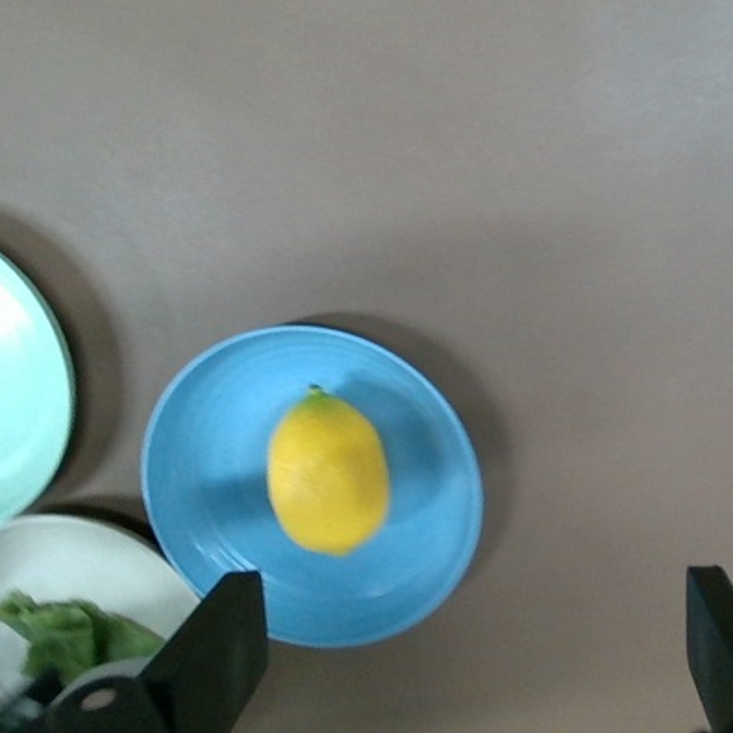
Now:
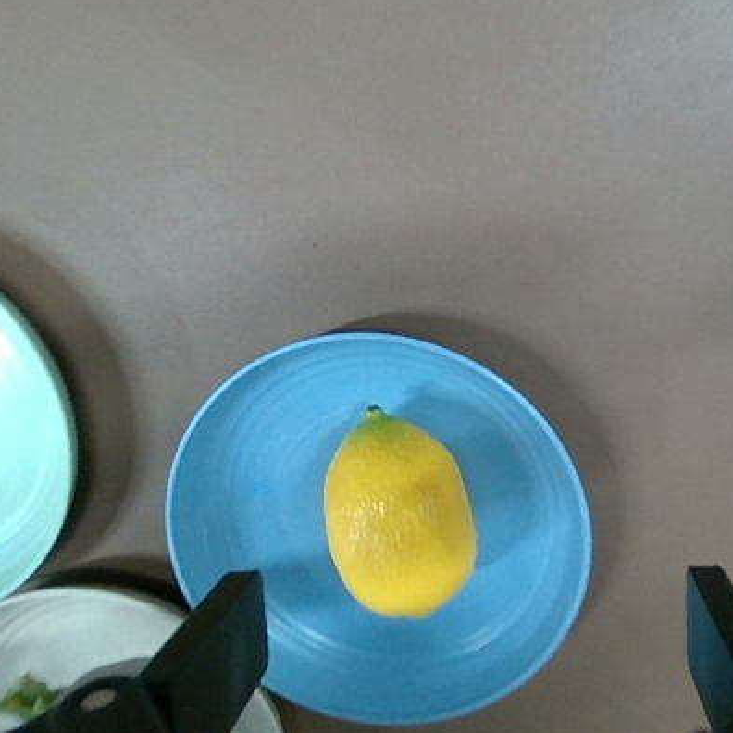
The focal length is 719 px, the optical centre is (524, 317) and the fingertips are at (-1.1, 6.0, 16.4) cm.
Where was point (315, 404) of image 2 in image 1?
[272, 380]
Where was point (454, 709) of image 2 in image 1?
[361, 633]
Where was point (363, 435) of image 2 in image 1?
[303, 407]
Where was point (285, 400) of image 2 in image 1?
[247, 376]
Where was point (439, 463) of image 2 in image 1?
[362, 434]
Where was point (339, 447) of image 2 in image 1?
[284, 414]
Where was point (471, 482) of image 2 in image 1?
[390, 452]
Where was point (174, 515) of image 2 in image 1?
[149, 463]
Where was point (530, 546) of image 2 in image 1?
[433, 509]
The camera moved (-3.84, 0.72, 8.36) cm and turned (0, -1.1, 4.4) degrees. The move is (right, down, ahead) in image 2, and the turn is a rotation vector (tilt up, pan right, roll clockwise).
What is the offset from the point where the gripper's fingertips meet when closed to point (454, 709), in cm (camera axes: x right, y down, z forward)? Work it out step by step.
Same point in image 1: (361, 633)
Lens distortion: small
With the camera's turn undone = (361, 633) rotated by (0, 1.1, -4.4) degrees = (400, 643)
Disparity in y = 643 - 709 = -66 px
Pixels from centre = 643 - 317 = 326 px
Depth = (focal length * move down - pixels from centre * move ahead) / disparity = (719 * 0.72 - 326 * 8.36) / (-66) = (517.68 - 2725.36) / (-66) = -2207.68 / (-66) = 33.4 cm
Right of the camera: about -3.3 cm
Down from the camera: about 18.4 cm
Offset = (right, down, depth) - fingertips = (-3.3, 18.4, 33.4) - (-1.1, 6.0, 16.4) = (-2.2, 12.4, 17.0) cm
Between the fingers? no
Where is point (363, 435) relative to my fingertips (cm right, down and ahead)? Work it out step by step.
Same point in image 1: (303, 407)
Lens distortion: small
With the camera's turn undone = (303, 407) rotated by (0, 1.1, -4.4) degrees = (326, 423)
Disparity in x = 326 - 363 = -37 px
Pixels from centre = 326 - 524 = -198 px
Depth = (focal length * move right - pixels from centre * move ahead) / disparity = (719 * (-3.84) - (-198) * 8.36) / (-37) = (-2760.96 - (-1655.28)) / (-37) = -1105.68 / (-37) = 29.9 cm
Right of the camera = (x - centre x) * depth / focal length = (363 - 524) * 29.9 / 719 = -6.7 cm
Down from the camera = (y - centre y) * depth / focal length = (435 - 317) * 29.9 / 719 = 4.9 cm
Offset = (right, down, depth) - fingertips = (-6.7, 4.9, 29.9) - (-1.1, 6.0, 16.4) = (-5.6, -1.1, 13.5) cm
Between the fingers? no
